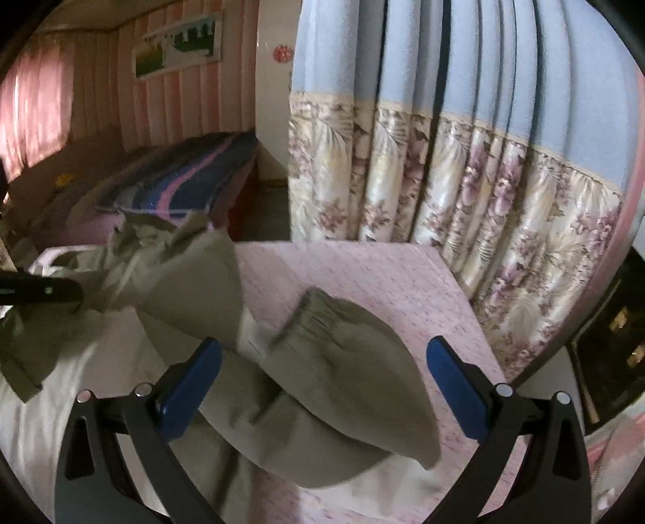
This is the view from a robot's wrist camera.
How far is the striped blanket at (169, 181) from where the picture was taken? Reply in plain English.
Close to 1.227m.
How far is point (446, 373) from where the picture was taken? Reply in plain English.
Close to 0.085m.
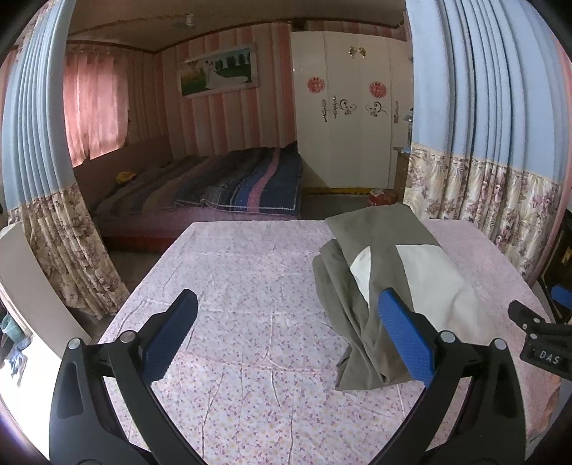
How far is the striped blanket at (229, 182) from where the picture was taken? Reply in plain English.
Close to 1.738m.
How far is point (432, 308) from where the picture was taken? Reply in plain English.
Close to 0.243m.
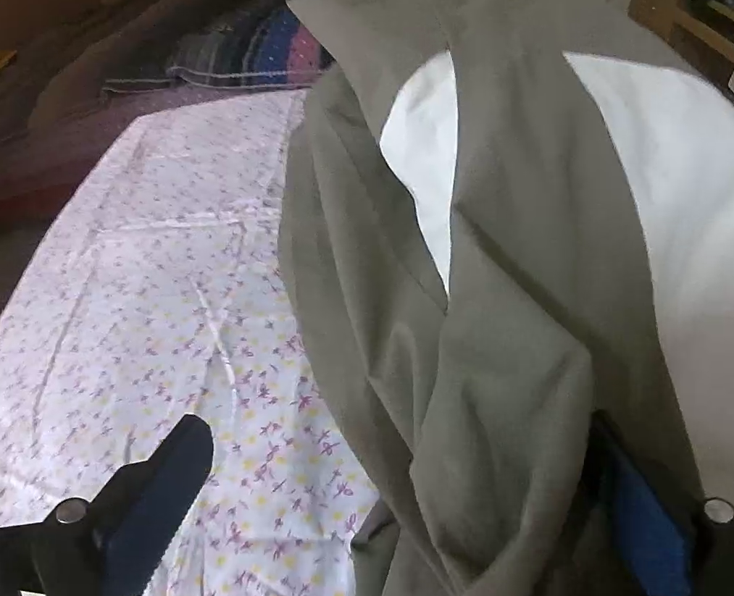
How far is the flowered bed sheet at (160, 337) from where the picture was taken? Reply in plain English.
Close to 0.221m.
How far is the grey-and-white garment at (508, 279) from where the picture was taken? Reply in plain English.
Close to 0.111m.
